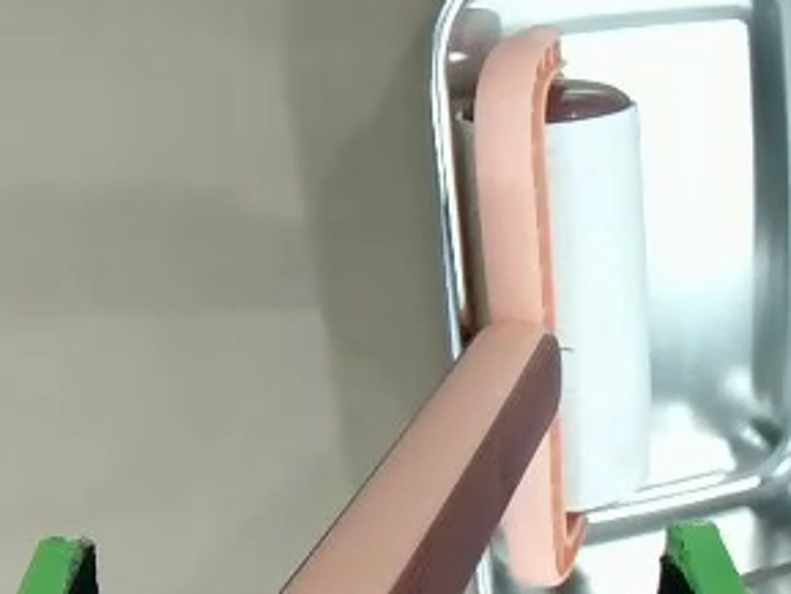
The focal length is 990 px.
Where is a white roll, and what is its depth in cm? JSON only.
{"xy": [595, 198], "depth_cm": 21.7}
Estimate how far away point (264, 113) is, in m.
0.251
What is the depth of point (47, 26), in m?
0.238
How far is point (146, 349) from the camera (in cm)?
26.7
